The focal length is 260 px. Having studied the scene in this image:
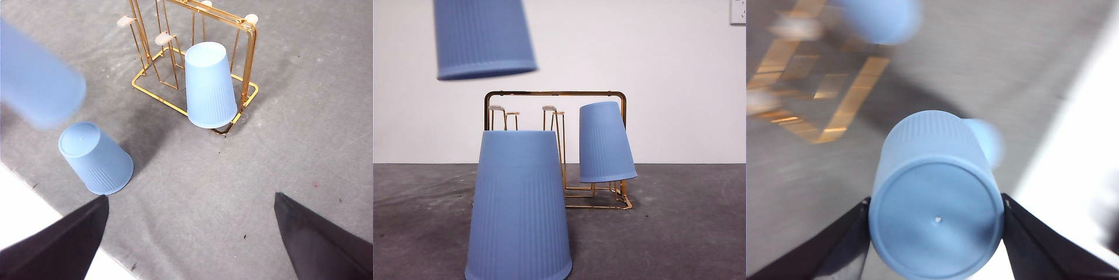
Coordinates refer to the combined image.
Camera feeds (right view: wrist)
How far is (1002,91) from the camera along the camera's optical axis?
37.3 centimetres

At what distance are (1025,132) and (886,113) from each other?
0.646 feet

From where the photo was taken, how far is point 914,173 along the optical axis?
0.339ft

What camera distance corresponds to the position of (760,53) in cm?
39.1

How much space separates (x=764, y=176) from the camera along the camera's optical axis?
38.3 centimetres

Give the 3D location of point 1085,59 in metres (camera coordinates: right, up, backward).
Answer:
(0.205, 0.112, -0.369)

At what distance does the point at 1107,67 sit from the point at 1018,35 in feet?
0.422

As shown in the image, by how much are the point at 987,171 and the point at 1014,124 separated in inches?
10.90

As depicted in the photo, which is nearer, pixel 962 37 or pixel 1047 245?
pixel 1047 245

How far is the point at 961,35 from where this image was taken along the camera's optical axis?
38.0 centimetres

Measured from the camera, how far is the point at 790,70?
38.8 centimetres

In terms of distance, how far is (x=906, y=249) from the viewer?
0.355ft

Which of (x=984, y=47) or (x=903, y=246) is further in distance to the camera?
(x=984, y=47)

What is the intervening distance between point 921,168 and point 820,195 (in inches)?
12.79

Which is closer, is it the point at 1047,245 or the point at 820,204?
the point at 1047,245

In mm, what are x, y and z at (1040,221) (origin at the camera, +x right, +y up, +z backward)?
(37, -29, -95)

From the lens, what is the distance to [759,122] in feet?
1.270

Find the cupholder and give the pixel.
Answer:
[822, 87]
